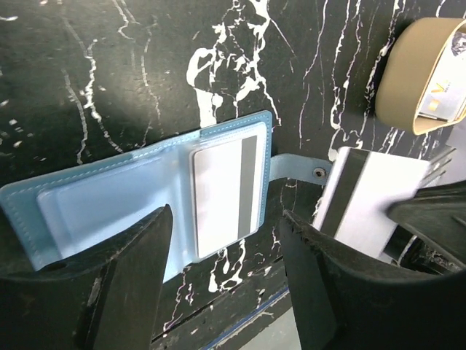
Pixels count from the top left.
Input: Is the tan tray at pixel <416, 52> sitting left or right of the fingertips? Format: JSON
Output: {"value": "right"}
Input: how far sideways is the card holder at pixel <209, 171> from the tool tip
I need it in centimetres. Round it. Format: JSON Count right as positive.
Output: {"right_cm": -1}
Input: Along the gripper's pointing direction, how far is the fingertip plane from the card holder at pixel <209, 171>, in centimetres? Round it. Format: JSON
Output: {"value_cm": 3}
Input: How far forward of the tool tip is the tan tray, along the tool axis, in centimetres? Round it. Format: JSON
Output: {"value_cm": 15}
